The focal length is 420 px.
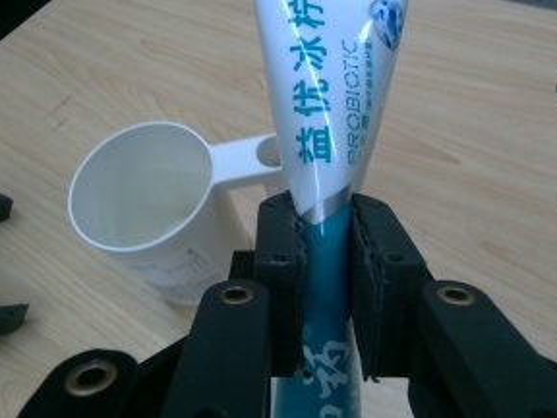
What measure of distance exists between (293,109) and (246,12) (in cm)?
37.7

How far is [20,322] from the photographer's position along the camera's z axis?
10.82 inches

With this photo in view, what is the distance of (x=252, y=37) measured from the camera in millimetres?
400

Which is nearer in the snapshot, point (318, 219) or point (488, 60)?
point (318, 219)

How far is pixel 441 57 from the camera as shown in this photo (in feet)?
1.15

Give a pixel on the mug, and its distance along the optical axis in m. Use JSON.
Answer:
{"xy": [149, 206], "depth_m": 0.259}

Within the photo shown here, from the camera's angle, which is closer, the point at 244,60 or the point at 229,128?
the point at 229,128

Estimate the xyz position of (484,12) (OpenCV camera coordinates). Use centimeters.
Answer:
(18.6, -17.7, 37.0)

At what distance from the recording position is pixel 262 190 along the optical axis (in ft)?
1.02

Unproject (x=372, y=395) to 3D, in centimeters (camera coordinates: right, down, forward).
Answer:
(5.2, 10.2, 23.1)

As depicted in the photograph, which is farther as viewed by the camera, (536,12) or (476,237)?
(536,12)

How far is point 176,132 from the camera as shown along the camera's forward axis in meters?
0.22

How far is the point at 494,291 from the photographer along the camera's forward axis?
24.8 centimetres

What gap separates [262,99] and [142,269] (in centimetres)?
20.2

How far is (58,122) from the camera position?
38.0cm

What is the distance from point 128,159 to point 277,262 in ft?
0.60

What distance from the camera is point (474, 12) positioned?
0.37m

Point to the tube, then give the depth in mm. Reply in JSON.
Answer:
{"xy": [329, 115], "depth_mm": 89}

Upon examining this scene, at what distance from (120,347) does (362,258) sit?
24.1 centimetres
